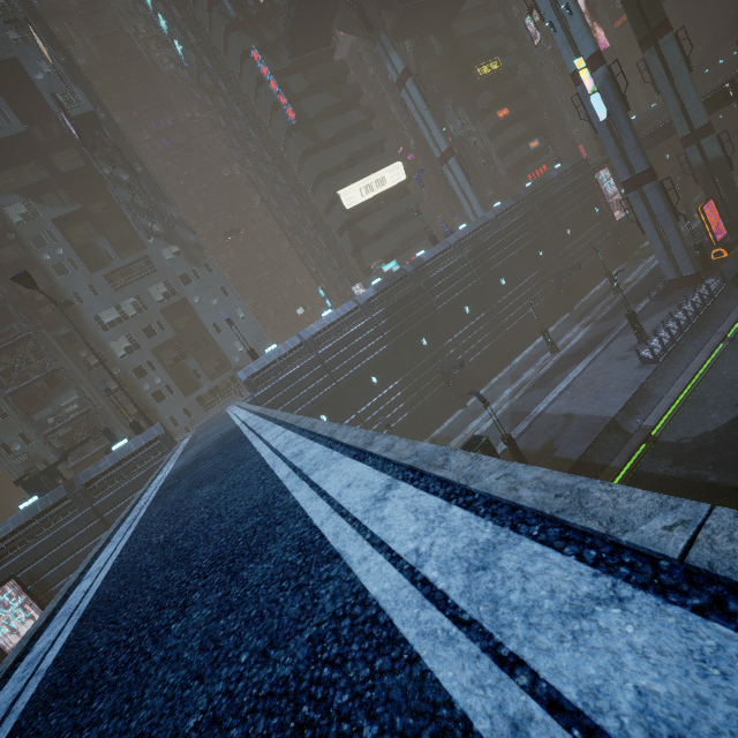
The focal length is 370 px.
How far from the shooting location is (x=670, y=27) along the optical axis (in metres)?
30.2

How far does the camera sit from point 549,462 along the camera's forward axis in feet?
69.4

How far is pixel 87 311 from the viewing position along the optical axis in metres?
36.1

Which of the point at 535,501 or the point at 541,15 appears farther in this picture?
the point at 541,15

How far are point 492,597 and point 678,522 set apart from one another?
2.50 feet

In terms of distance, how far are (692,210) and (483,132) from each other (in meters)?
29.8

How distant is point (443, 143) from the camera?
39969 millimetres

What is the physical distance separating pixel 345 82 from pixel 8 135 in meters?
36.0

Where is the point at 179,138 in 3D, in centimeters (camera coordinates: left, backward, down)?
(3272, -6366, -3969)

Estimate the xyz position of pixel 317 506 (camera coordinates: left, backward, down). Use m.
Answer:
(0.47, -3.36, 1.25)

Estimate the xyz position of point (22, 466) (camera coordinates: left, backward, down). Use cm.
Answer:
(3137, -3341, 882)

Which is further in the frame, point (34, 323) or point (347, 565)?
point (34, 323)

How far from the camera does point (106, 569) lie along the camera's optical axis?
19.2 feet

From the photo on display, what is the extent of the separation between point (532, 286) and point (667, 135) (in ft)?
71.7

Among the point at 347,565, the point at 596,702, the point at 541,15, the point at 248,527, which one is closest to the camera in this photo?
the point at 596,702

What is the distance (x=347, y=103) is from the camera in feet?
153

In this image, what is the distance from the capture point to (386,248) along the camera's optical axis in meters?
46.3

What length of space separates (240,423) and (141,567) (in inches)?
359

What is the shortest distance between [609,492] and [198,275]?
4466 centimetres

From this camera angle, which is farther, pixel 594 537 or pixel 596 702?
pixel 594 537

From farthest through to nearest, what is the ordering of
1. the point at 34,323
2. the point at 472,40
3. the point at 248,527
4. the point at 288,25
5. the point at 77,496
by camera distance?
1. the point at 472,40
2. the point at 288,25
3. the point at 34,323
4. the point at 77,496
5. the point at 248,527

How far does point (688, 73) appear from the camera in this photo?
30.9 meters

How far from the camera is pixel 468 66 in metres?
51.8
